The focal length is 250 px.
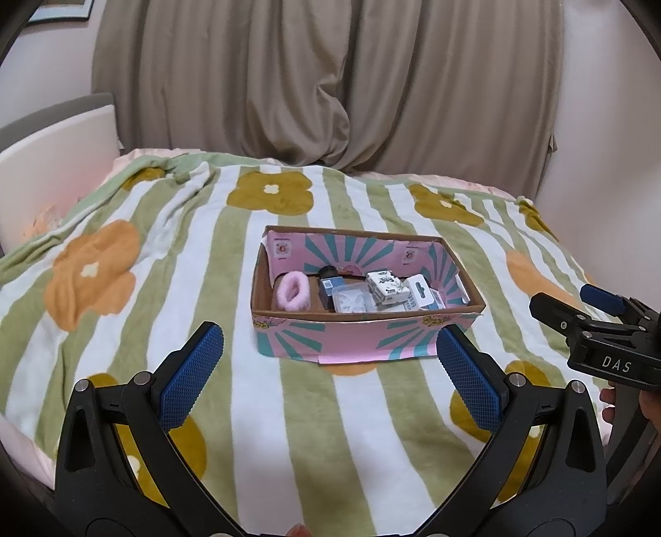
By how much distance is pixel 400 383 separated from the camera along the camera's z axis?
32.1 cm

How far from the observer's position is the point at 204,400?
10.04 inches

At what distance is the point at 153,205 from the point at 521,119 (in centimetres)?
152.1

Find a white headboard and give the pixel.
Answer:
(50, 165)

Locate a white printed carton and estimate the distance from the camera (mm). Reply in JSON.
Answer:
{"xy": [387, 286], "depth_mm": 375}

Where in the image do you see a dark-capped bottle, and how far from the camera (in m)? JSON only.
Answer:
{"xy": [329, 274], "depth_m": 0.428}

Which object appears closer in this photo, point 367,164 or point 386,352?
point 386,352

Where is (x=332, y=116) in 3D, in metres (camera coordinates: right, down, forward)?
(0.005, -0.481, 0.814)

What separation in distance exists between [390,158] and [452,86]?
45.0 centimetres

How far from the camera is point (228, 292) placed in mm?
409

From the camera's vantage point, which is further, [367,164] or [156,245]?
[367,164]

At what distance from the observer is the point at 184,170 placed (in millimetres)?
701

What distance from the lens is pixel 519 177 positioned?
3.455 ft

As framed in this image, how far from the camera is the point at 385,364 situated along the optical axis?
0.344 meters

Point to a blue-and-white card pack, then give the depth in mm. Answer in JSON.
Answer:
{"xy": [426, 293], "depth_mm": 368}

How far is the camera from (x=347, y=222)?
0.633m

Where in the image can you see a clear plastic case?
[351, 298]

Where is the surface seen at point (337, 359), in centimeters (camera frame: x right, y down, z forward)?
(0.9, 14.8, 33.1)

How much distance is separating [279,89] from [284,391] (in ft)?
3.033

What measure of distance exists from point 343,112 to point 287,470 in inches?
38.73

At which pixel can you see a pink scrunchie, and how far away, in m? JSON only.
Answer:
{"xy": [293, 292], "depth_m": 0.367}

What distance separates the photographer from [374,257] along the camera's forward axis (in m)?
0.441

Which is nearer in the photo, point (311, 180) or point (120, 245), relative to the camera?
point (120, 245)
